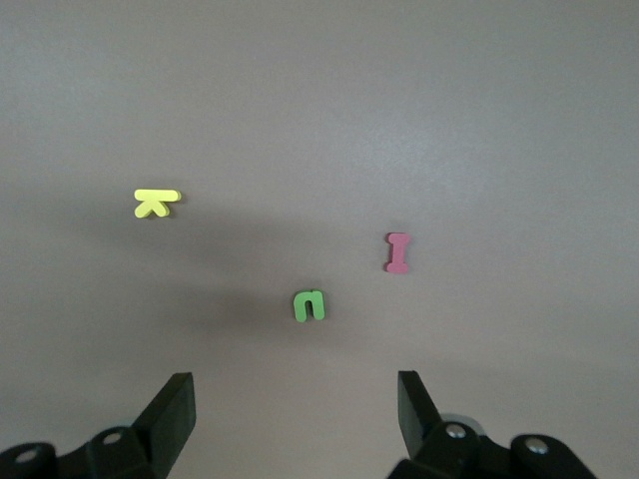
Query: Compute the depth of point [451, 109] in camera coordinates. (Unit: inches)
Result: around 11.6 in
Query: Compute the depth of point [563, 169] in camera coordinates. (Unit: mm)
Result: around 301 mm
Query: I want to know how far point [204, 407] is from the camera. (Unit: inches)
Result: around 12.7 in
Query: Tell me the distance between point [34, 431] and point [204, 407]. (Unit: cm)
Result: around 14.6 cm
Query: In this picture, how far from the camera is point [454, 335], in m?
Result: around 0.318 m
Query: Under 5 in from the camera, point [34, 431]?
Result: no
